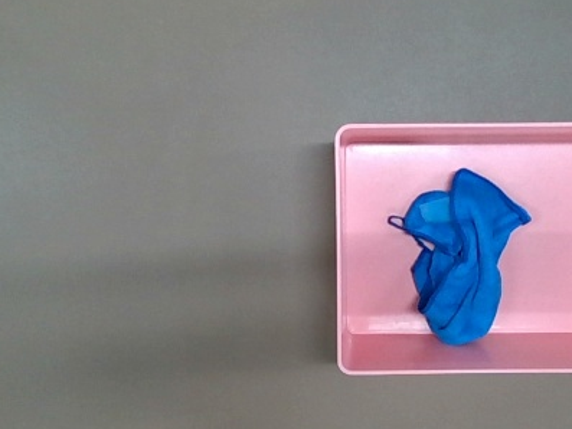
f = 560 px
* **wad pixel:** (460, 274)
